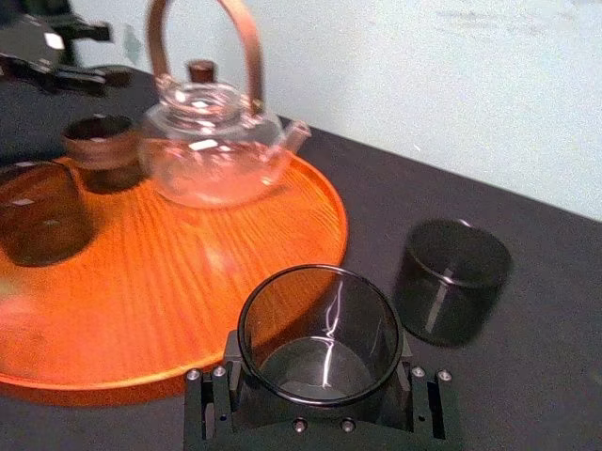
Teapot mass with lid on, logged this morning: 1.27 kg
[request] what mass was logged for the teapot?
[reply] The teapot was logged at 1.27 kg with its lid on.
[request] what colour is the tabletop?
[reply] The tabletop is a dark, nearly black grey.
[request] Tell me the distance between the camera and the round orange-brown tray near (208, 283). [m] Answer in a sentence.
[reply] The camera is 0.279m from the round orange-brown tray near (208, 283).
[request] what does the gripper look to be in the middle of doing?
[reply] holding a cup, maybe moving it
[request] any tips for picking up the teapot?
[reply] lift by the top handle, gently
